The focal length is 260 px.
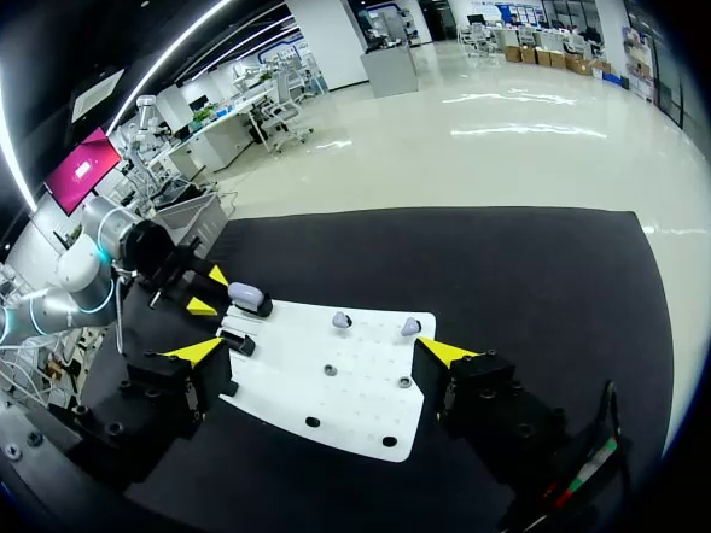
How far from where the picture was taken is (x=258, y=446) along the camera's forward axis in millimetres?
218

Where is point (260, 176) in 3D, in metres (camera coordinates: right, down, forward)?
(-1.091, -1.042, 2.682)

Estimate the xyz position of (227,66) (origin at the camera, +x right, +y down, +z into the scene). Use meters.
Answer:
(-2.954, -4.829, 4.156)

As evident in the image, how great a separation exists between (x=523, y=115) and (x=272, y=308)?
2957 mm

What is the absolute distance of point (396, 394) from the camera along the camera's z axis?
224mm

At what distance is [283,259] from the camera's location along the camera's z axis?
402 mm

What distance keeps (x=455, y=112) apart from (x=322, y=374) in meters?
2.94

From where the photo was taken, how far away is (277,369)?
0.28 m

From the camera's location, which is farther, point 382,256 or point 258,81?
point 258,81

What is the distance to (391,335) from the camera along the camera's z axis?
0.873 feet

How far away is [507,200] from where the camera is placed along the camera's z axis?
1.32 metres

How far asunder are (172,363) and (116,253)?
35.1 cm

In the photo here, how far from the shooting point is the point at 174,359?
0.229 feet

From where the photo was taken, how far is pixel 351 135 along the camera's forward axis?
2618 millimetres

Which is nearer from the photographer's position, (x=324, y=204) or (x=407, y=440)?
(x=407, y=440)

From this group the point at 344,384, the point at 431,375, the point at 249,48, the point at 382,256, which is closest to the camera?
the point at 431,375

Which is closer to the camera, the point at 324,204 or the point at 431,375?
the point at 431,375

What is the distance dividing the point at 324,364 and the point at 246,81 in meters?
5.18

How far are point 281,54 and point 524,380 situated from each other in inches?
266.20

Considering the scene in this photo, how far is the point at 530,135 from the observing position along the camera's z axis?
166.0 cm

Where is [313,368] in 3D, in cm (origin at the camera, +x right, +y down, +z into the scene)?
(-4.5, 11.4, 26.6)

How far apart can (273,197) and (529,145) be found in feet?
7.74

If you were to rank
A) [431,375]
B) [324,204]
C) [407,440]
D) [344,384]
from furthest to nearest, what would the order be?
[324,204] → [344,384] → [407,440] → [431,375]
